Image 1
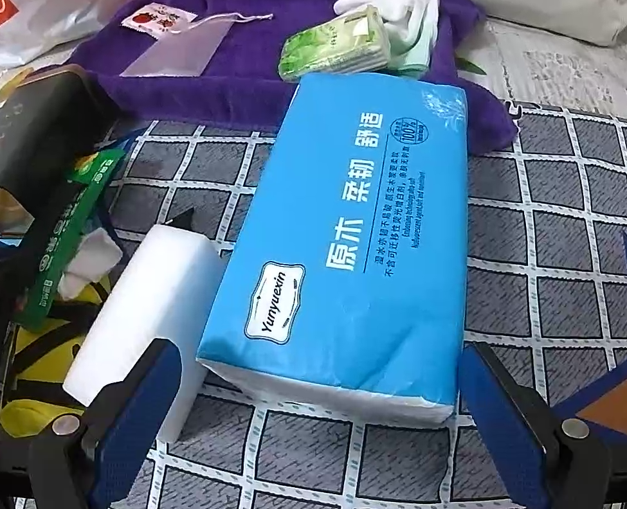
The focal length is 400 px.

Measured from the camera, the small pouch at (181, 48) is 31.1 cm away.
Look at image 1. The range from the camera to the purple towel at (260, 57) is 29.3 cm.
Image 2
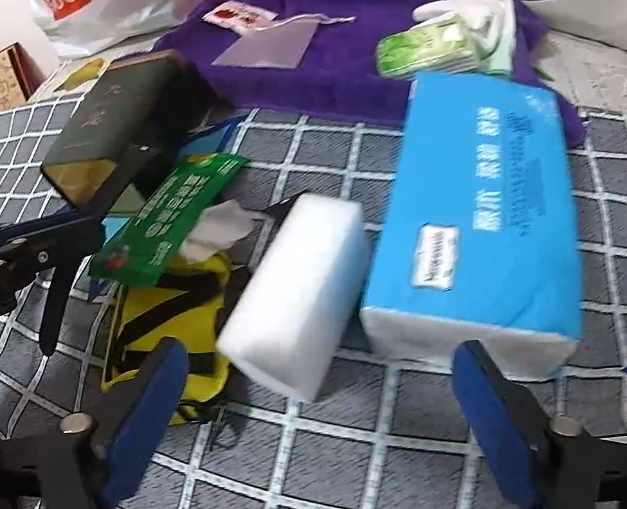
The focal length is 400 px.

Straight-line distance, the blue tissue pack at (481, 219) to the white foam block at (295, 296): 8.0 cm.
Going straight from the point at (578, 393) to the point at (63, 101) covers 50.4 cm.
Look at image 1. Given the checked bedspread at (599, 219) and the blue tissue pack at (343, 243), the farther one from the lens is the checked bedspread.
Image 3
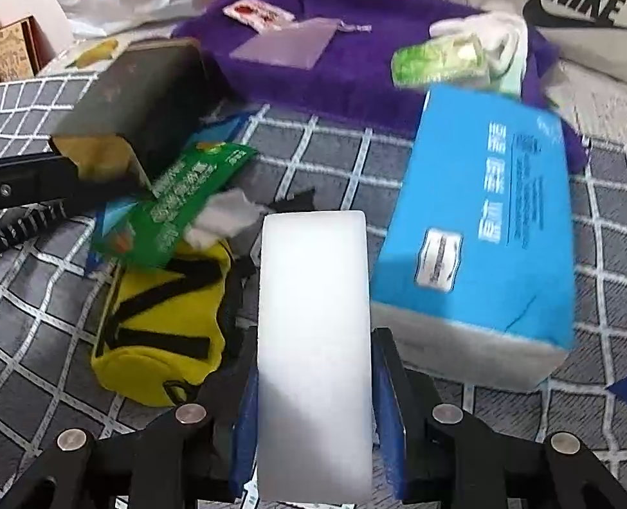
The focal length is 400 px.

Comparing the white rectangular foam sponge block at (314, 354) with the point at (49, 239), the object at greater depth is the point at (49, 239).
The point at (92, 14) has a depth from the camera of 40.5 cm.
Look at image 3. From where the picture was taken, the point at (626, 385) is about 15.5 cm away.
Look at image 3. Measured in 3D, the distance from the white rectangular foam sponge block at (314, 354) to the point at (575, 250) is 20.0 cm.
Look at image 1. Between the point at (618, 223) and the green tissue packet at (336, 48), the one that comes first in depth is the point at (618, 223).
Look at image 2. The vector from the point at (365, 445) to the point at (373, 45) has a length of 31.9 cm.
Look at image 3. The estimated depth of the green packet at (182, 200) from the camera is 22.1 cm.
